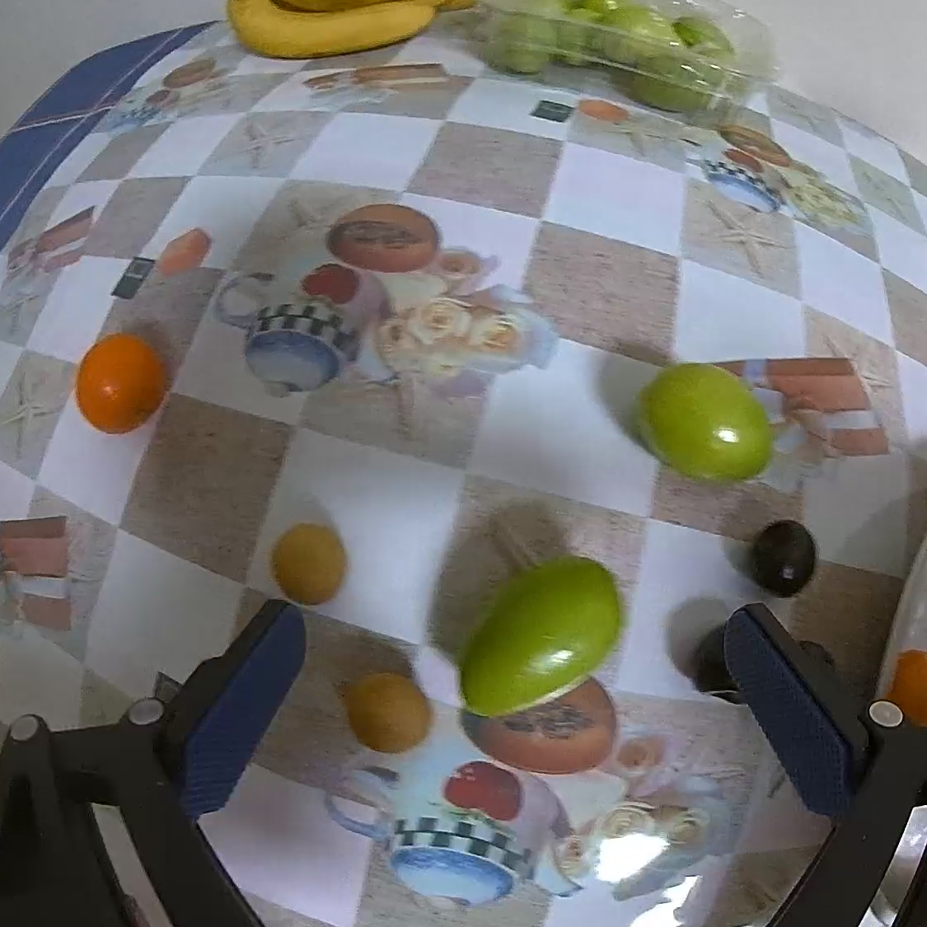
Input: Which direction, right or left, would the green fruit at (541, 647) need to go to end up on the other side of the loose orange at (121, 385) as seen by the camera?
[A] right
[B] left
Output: B
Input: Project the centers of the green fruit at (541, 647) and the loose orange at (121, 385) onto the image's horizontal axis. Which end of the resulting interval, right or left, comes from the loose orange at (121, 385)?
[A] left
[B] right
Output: A
